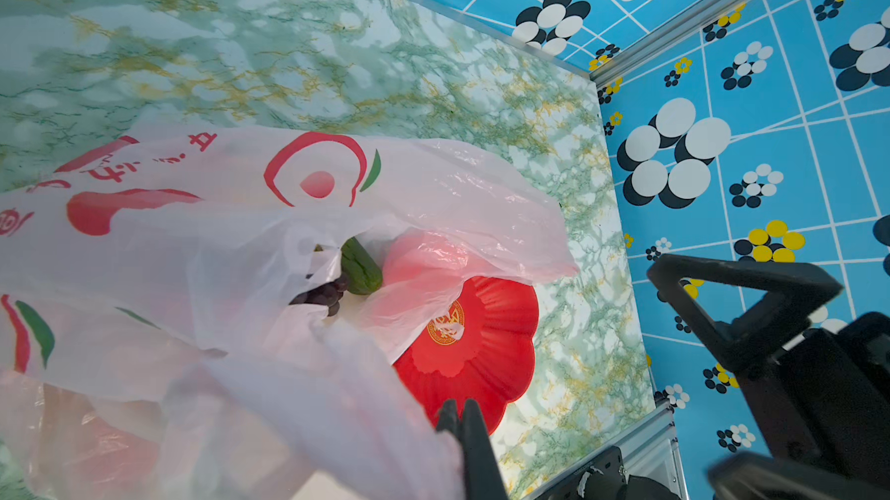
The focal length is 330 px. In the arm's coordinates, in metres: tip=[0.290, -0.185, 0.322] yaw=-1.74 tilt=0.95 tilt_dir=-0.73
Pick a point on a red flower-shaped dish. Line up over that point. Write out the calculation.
Red flower-shaped dish: at (468, 357)
Where the gripper would land: (268, 359)
Gap right in the picture: about 0.246 m
Gap up in the picture: about -0.007 m
Picture right, in the arm's axes = (cos(yaw), sin(yaw)) = (cos(-1.74), sin(-1.74)) = (-0.168, -0.986)
Picture up, in the arm's axes = (-sin(yaw), cos(yaw)) = (0.986, -0.168)
Move = gap right * picture right + gap up * picture up = 0.246 * (-0.168, -0.986) + (-0.007) * (0.986, -0.168) = (-0.048, -0.241) m
Target = tip + move = (0.290, -0.185) + (-0.048, -0.241) = (0.242, -0.426) m
Length of the move = sqrt((-0.048)^2 + (-0.241)^2) = 0.246 m
Lined up to begin with (within 0.02 m)? 0.246 >= 0.02, so no
